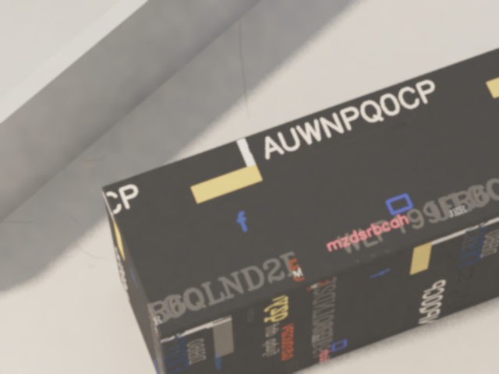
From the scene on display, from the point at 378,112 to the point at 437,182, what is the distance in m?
0.036

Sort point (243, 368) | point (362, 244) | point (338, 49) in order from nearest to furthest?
1. point (362, 244)
2. point (243, 368)
3. point (338, 49)

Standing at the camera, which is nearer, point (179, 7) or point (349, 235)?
point (349, 235)

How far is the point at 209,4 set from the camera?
829mm

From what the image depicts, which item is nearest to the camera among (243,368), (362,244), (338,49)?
(362,244)

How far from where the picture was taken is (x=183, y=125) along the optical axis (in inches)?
33.17

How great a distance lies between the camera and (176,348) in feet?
2.363

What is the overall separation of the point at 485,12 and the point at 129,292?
20.8 centimetres

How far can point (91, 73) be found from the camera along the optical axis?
791 millimetres

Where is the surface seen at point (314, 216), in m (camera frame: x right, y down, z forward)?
(0.024, 0.011, 0.723)

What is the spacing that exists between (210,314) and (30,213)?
0.147m

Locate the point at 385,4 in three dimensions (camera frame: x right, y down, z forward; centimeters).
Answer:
(6.0, -8.0, 86.6)

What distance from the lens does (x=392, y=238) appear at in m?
0.719

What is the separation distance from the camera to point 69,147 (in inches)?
32.46

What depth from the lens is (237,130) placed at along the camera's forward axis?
33.12 inches

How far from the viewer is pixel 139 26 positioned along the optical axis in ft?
2.601

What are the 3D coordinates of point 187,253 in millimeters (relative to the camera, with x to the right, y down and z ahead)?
(-23, 24, 717)

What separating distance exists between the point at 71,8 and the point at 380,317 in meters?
0.204

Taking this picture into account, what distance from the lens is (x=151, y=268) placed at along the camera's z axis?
71.5 cm

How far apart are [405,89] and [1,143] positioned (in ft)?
0.525

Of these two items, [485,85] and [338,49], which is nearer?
[485,85]

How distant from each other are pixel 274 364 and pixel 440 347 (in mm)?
71
